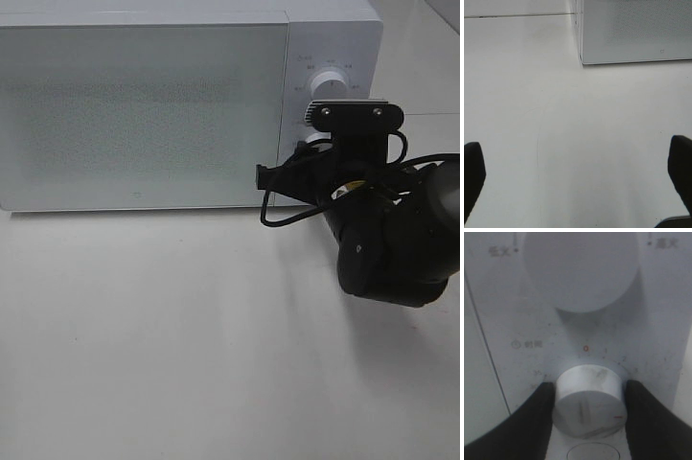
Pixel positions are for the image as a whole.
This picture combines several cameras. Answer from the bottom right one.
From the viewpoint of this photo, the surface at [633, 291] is 9.5 cm away.
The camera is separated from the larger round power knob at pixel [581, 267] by 7.5 cm.
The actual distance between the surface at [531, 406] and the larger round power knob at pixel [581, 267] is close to 5.4 cm.
